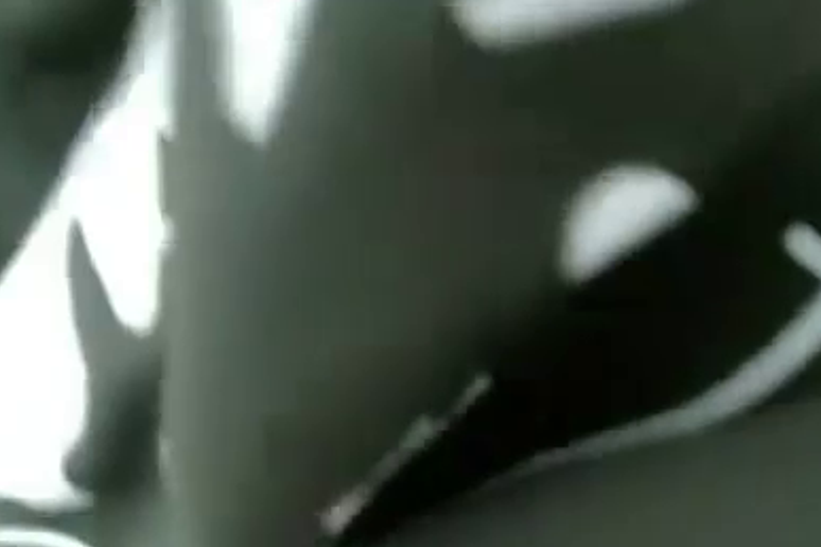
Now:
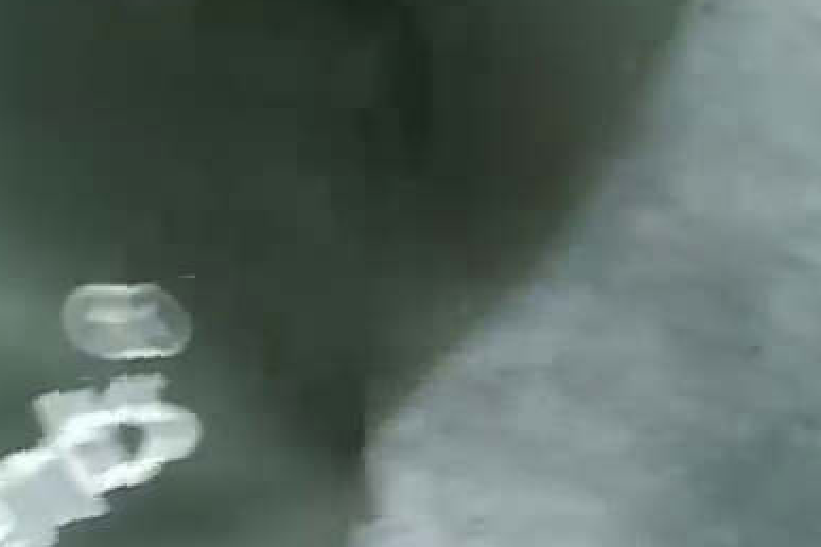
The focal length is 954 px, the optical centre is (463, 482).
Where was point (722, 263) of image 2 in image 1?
out of view
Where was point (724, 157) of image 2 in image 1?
out of view
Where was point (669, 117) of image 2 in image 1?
out of view
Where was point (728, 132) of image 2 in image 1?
out of view
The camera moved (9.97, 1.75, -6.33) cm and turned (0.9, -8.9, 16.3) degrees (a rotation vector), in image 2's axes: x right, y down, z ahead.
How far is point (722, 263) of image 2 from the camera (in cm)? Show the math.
Match in image 1: out of view, so can't triangulate
Estimated depth ≈ 18.6 cm
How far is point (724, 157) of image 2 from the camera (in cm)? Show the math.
Match in image 1: out of view, so can't triangulate
Estimated depth ≈ 17.9 cm
